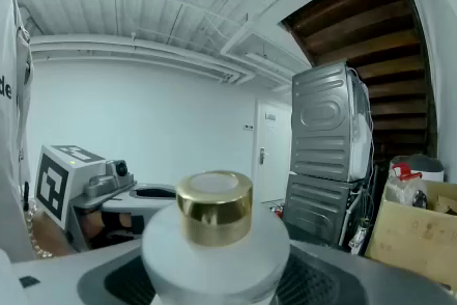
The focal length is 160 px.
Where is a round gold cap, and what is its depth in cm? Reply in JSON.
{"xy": [213, 201], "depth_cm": 5.2}
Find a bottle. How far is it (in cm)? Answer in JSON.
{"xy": [216, 253], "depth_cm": 5.6}
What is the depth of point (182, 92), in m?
2.193
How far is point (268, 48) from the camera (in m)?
1.822
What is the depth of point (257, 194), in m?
3.083
